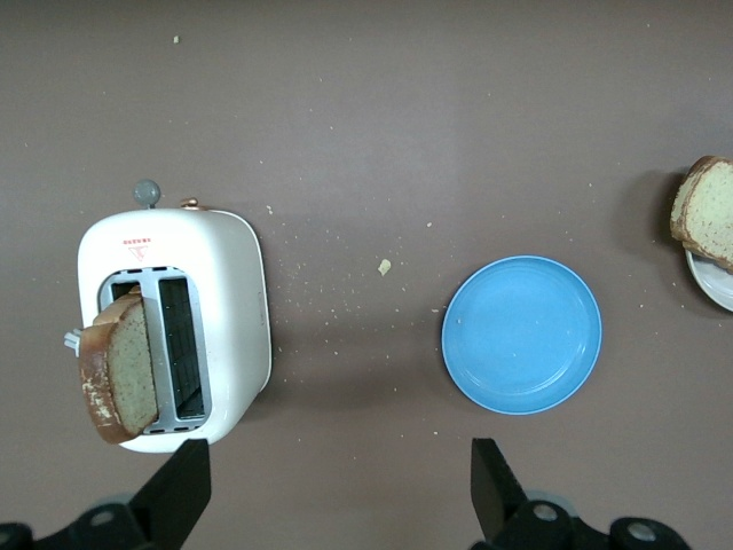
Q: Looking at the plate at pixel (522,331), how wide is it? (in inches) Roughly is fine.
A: 8 in
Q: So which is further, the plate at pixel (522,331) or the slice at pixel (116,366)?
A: The plate
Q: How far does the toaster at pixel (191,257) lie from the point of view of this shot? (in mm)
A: 383 mm
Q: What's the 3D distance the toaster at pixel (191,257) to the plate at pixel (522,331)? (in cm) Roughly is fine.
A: 40 cm
